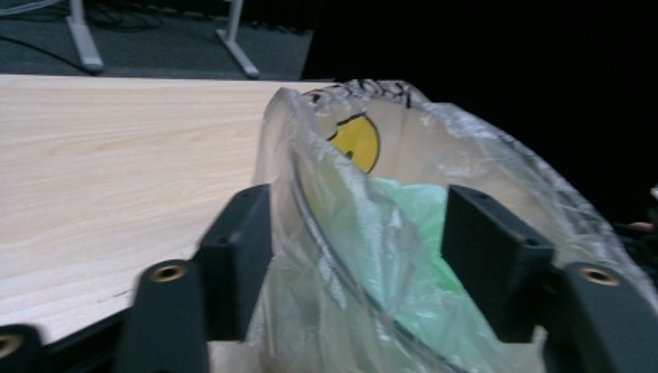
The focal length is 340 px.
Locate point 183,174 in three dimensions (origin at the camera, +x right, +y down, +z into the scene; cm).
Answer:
(-13.4, -1.1, 31.0)

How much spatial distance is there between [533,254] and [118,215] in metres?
0.276

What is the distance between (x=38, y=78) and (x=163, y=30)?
6.519 ft

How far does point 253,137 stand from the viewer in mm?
388

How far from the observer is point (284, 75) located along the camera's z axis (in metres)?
2.136

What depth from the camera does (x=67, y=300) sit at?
0.204 meters

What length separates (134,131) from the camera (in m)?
0.324

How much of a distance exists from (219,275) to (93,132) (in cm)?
31.0

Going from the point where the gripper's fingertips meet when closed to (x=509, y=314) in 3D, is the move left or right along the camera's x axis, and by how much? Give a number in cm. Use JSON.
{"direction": "right", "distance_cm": 3.2}

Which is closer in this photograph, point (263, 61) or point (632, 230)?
point (632, 230)

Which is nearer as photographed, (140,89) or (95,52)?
(140,89)

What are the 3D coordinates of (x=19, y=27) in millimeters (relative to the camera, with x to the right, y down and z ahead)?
(-1360, -700, 1474)

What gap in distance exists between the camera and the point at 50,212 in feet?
0.783

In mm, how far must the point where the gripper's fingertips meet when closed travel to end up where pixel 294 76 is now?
2193

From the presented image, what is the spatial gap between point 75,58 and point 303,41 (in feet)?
5.370

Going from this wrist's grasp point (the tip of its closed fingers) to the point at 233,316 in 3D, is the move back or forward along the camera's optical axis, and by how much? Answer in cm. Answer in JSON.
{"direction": "back", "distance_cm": 4.0}

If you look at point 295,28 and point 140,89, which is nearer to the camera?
point 140,89

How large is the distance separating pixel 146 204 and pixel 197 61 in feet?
6.082

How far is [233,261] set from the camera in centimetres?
7.1

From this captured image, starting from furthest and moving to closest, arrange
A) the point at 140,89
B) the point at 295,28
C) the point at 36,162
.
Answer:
the point at 295,28 → the point at 140,89 → the point at 36,162

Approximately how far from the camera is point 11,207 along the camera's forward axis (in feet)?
0.759

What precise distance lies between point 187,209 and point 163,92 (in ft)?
0.575

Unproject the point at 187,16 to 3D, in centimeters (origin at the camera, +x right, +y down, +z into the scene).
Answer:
(-95.5, -114.4, 224.7)

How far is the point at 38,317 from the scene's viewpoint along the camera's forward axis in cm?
19.3

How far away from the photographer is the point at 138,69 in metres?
1.627

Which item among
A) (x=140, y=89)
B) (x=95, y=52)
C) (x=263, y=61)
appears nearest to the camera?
(x=140, y=89)

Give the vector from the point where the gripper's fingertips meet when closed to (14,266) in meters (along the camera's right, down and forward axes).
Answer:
(-0.204, 0.042, 0.094)
